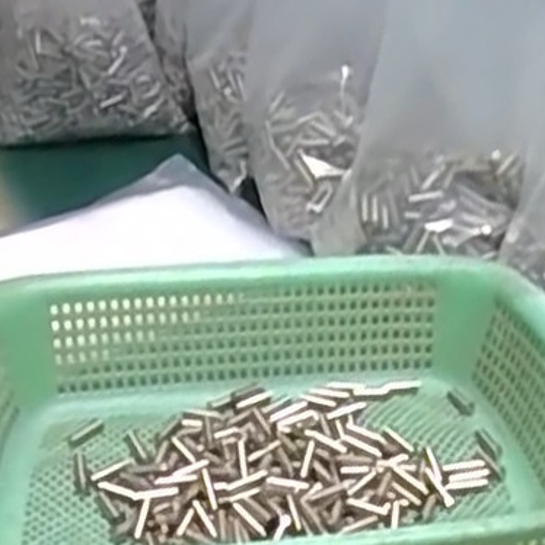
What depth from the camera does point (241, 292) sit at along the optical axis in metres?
0.53

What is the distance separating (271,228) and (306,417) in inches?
9.01

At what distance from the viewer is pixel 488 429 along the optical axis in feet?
1.67

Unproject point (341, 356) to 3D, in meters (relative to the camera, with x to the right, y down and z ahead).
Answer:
(0.039, 0.047, 0.548)

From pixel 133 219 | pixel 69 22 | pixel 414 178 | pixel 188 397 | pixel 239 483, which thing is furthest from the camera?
pixel 69 22

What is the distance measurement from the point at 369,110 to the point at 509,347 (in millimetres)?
171

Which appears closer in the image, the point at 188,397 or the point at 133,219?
the point at 188,397

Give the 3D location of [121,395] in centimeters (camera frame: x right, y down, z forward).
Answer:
(-8.1, 6.6, 53.1)

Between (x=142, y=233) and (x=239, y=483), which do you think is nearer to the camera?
(x=239, y=483)

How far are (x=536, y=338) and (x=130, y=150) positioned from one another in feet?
1.63

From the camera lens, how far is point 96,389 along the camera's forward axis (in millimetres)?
531

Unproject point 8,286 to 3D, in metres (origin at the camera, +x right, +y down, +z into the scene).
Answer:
(-0.131, 0.007, 0.495)

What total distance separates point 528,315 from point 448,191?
4.66 inches

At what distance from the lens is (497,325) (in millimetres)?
519

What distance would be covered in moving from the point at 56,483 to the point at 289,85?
353mm

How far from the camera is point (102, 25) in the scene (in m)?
0.81

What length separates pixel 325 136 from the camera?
0.70m

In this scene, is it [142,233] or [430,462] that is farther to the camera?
[142,233]

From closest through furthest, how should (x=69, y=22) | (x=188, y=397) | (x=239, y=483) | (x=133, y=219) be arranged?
(x=239, y=483)
(x=188, y=397)
(x=133, y=219)
(x=69, y=22)

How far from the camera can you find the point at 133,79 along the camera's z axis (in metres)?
0.84

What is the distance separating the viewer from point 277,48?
700mm

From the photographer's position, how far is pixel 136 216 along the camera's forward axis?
70.9 cm

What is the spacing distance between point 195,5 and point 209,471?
483mm
